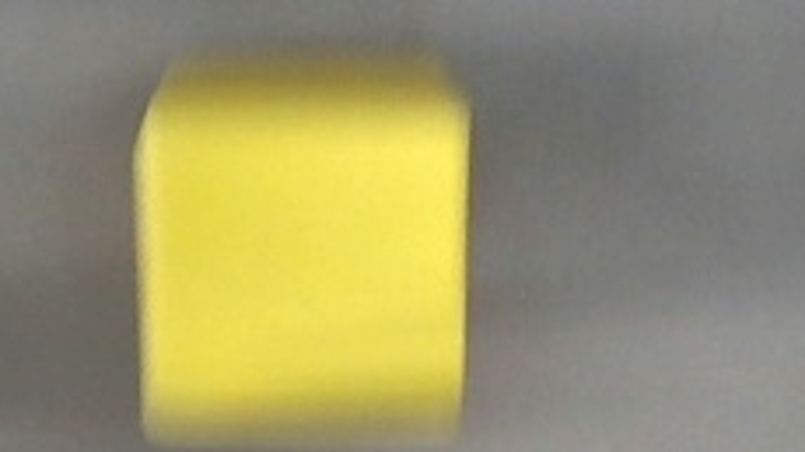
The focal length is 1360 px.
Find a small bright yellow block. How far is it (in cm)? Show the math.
Pixel: (299, 183)
Opposite edges: (141, 252), (463, 252)
Size in the image = 463 - 141 = 322 px
Physical size ~ 4.9 cm
Depth = focal length * physical size / size in the image = 1360 * 4.9 / 322 = 20.7 cm
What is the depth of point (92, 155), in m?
0.249
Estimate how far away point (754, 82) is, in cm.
24.4
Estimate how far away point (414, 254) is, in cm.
20.6
